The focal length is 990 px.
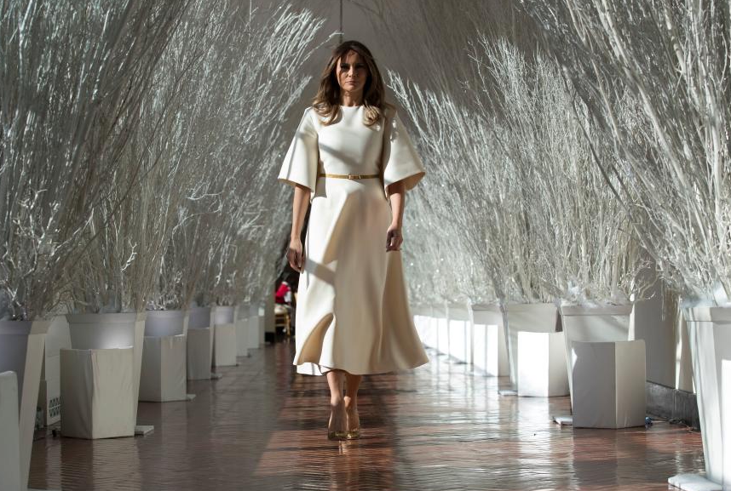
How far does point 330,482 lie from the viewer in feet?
9.77

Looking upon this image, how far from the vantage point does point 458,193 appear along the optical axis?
609 centimetres

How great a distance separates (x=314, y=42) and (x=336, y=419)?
23.5ft

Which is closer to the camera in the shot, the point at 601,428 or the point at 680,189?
the point at 680,189

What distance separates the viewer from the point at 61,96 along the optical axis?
2.83 m

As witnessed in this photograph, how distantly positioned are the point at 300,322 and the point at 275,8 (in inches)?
151

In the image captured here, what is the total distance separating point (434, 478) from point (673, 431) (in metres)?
1.57

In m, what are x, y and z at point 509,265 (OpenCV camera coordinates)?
(0.86, 0.12, 5.98)

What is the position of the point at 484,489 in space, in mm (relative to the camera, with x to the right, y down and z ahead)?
(337, 693, 2823)

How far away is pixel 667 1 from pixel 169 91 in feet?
9.46

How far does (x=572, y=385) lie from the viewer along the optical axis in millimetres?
4332

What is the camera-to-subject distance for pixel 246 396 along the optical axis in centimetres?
596

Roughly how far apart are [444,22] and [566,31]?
9.03 feet

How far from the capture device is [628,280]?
15.3 feet

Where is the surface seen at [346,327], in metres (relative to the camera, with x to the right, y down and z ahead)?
(-0.08, 0.33, 3.98)

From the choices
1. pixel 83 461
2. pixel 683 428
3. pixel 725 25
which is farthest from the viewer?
pixel 683 428

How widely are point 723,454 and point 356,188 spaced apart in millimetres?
1934

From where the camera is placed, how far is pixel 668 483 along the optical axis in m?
2.89

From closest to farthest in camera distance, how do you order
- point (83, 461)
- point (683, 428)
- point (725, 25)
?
point (725, 25) < point (83, 461) < point (683, 428)

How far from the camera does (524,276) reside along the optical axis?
596 centimetres

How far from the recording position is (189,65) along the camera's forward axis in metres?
4.15

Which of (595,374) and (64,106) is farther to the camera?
(595,374)
